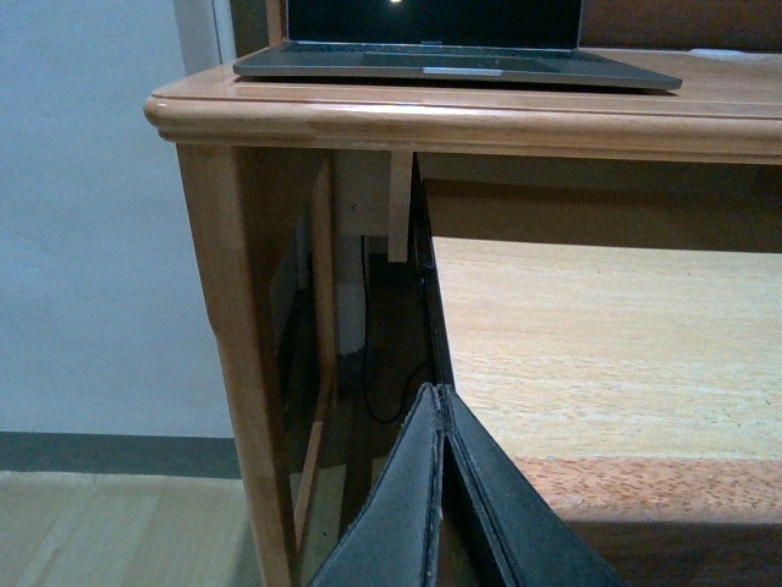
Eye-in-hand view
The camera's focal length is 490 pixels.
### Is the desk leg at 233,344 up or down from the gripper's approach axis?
down

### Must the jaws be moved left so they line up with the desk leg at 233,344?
yes

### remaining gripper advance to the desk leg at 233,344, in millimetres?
228

